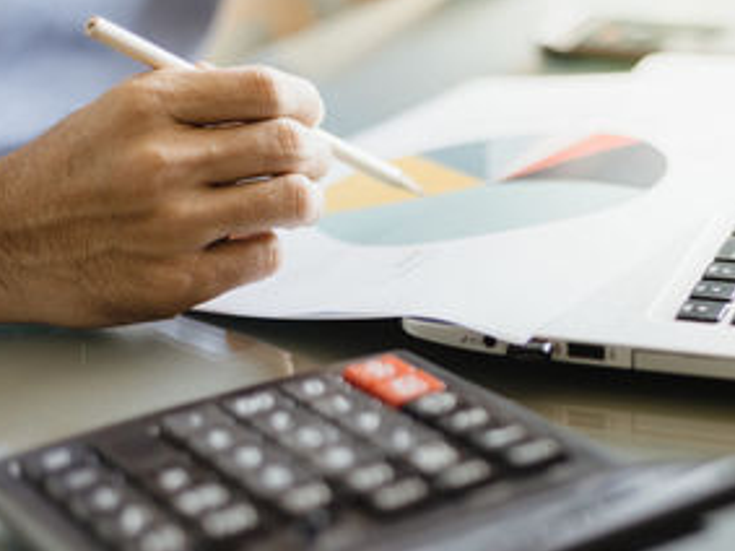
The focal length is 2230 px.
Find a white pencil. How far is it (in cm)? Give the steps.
Position in the image: (175, 61)
Opposite edges: (87, 22), (422, 191)
Size in the image = √((422 − 87)² + (191 − 22)²) = 375 px
Physical size ≈ 12.8 cm
Depth = focal length × physical size ÷ size in the image = 2230 × 12.8 ÷ 375 = 76.1 cm
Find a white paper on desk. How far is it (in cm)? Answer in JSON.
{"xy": [546, 248], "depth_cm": 77.0}
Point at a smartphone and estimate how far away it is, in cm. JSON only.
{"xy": [681, 40], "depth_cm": 105.3}
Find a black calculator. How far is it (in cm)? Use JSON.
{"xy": [336, 508], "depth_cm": 58.8}
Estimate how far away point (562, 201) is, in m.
0.812
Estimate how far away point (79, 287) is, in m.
0.754
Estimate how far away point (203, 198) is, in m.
0.741
